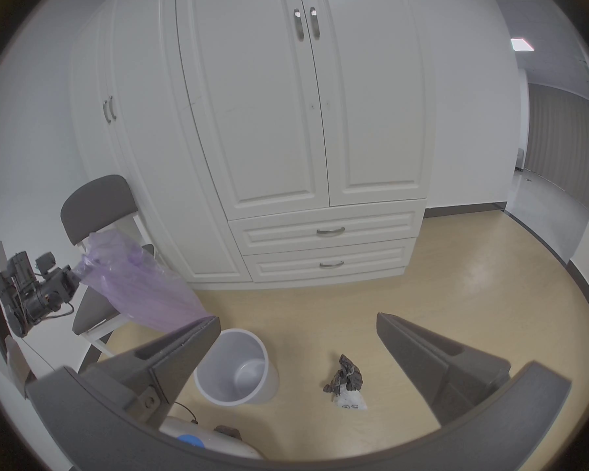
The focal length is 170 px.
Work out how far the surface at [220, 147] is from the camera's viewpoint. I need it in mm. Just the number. 492
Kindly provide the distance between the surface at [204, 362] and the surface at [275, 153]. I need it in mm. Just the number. 691
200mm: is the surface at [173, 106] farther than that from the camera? yes
